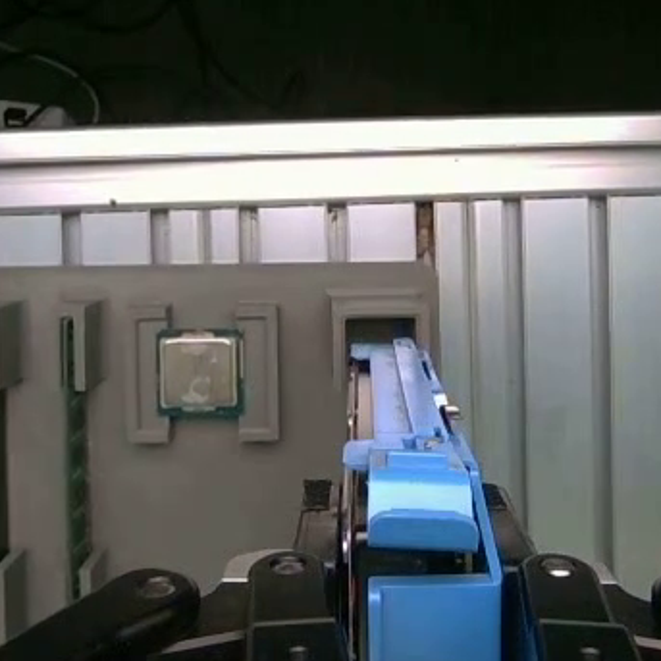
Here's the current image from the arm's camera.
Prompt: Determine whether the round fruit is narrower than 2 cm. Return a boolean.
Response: I'd need a view that shows the round fruit, and this one doesn't.

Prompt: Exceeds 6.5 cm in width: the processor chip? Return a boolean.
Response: false

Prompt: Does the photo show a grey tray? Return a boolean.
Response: true

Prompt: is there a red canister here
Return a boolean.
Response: false

